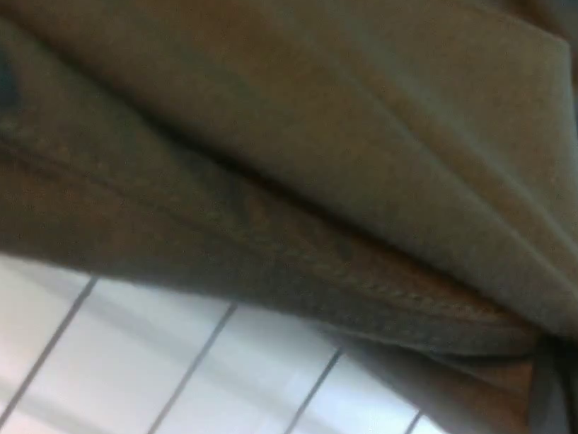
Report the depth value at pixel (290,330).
That's 25.4 centimeters.
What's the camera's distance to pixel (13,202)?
I'd say 16.1 centimeters.
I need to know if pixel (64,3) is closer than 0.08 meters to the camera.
no
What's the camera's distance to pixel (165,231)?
The camera is 16.0 centimeters from pixel (165,231).
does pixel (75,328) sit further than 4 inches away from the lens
yes
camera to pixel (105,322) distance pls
The depth is 23.8 centimeters.
